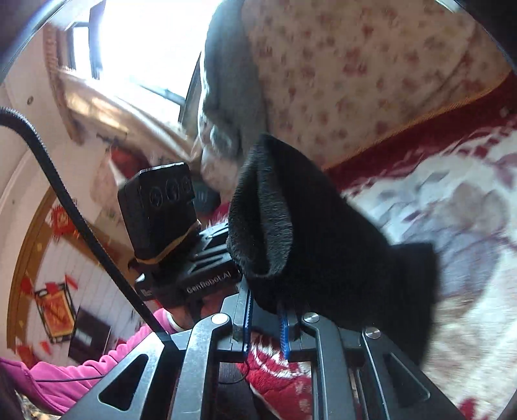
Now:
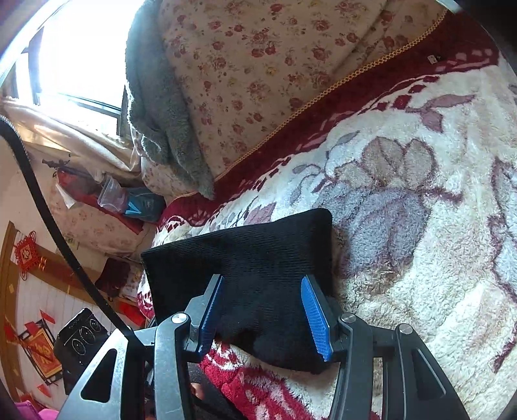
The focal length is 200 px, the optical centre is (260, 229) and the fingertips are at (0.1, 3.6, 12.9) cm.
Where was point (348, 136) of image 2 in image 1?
[438, 176]
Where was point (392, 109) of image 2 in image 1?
[473, 158]
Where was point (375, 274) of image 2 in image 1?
[457, 301]
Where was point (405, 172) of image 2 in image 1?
[485, 219]
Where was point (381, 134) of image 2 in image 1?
[466, 180]
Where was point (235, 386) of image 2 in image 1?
[287, 394]
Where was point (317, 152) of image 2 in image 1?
[405, 182]
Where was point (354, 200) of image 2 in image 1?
[446, 237]
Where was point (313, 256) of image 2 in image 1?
[415, 279]
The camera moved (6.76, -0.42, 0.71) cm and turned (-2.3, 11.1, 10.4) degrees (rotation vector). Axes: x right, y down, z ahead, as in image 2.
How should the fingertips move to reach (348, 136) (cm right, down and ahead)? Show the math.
In image 1: (438, 176)
Lens distortion: too large to triangulate
Estimated depth: about 19.3 cm
Right of the camera: about 10.0 cm
Down from the camera: about -10.5 cm
From the fingertips = (right, down, depth) - fingertips = (10.0, -10.5, 19.3) - (0.1, 3.6, 12.9) = (9.9, -14.1, 6.4) cm
Between the fingers? no
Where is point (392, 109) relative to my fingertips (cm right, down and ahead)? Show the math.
In image 1: (473, 158)
Lens distortion: too large to triangulate
Estimated depth: about 15.7 cm
Right of the camera: about 14.8 cm
Down from the camera: about -13.5 cm
From the fingertips = (right, down, depth) - fingertips = (14.8, -13.5, 15.7) - (0.1, 3.6, 12.9) = (14.7, -17.1, 2.8) cm
Between the fingers? no
